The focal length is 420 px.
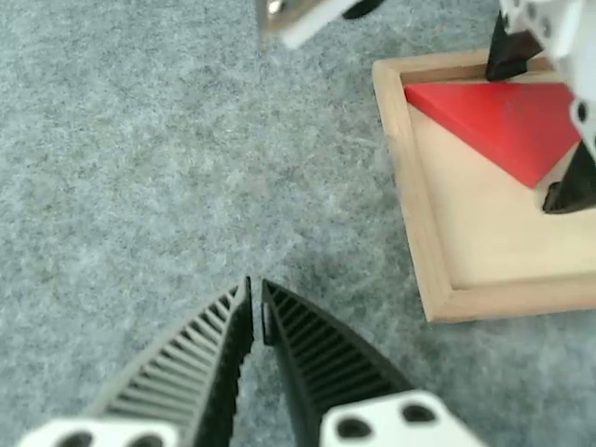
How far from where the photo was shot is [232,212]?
160 mm

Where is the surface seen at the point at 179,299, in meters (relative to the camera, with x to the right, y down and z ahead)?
(-0.039, 0.029, 0.151)

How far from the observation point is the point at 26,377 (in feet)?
0.474

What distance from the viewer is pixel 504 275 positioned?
0.494ft

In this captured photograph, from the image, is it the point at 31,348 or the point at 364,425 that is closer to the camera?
the point at 364,425

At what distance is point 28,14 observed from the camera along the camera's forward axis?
0.638 feet

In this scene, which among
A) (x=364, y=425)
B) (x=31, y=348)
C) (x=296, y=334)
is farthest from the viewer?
(x=31, y=348)

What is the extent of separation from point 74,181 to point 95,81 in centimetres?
4.6

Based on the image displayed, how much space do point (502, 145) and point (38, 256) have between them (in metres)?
0.175

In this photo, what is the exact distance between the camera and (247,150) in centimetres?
16.8

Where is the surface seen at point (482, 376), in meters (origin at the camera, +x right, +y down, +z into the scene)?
(0.067, 0.054, 0.146)

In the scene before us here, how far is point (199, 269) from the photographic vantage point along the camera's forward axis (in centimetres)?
15.4

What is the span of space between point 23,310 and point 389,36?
0.595 ft

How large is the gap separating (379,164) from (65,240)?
122mm

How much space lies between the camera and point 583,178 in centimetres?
13.0

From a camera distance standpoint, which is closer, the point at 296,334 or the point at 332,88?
the point at 296,334

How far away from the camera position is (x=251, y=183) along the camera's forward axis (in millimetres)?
164

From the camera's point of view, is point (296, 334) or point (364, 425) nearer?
point (364, 425)

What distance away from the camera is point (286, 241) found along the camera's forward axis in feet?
0.512

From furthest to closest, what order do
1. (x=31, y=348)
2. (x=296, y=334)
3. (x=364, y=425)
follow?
1. (x=31, y=348)
2. (x=296, y=334)
3. (x=364, y=425)

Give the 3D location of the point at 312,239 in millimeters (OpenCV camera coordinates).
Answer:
(9, 8, 156)

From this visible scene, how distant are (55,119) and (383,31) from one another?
14.4cm
